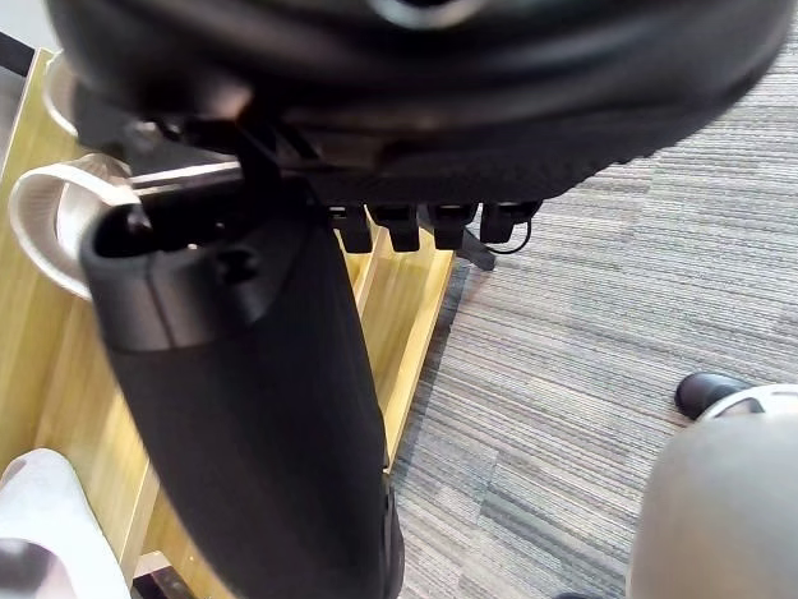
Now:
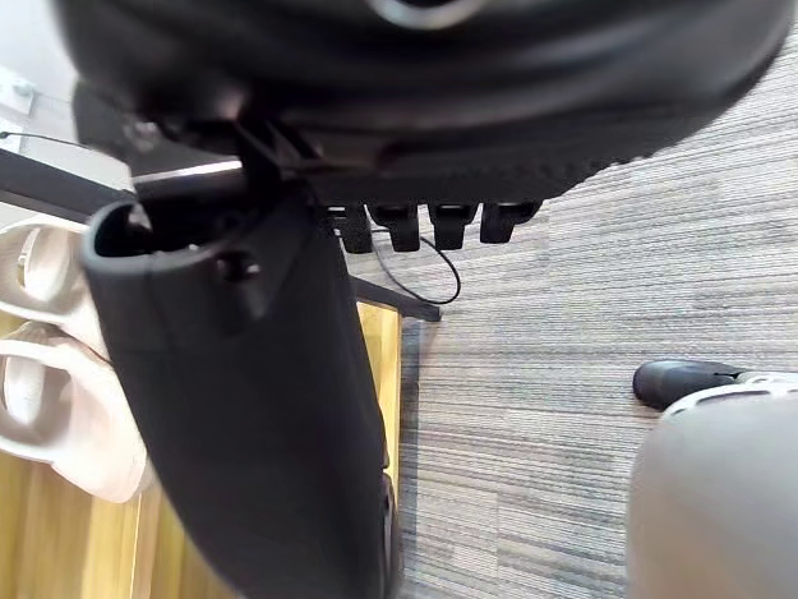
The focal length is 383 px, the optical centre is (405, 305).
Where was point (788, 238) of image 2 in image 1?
out of view
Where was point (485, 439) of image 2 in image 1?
[503, 399]
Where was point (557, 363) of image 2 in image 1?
[603, 347]
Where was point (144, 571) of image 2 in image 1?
hidden
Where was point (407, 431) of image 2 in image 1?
[428, 369]
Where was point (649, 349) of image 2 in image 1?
[708, 359]
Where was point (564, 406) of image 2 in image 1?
[595, 391]
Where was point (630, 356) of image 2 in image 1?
[684, 361]
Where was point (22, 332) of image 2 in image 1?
[85, 164]
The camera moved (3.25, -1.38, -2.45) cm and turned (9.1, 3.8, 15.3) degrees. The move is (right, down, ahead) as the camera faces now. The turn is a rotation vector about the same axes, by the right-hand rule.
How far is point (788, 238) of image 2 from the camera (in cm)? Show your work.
Same point in image 1: out of view, so can't triangulate
Depth ≈ 46.2 cm
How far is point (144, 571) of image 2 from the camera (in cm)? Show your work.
Same point in image 1: hidden, so can't triangulate
Depth ≈ 28.2 cm
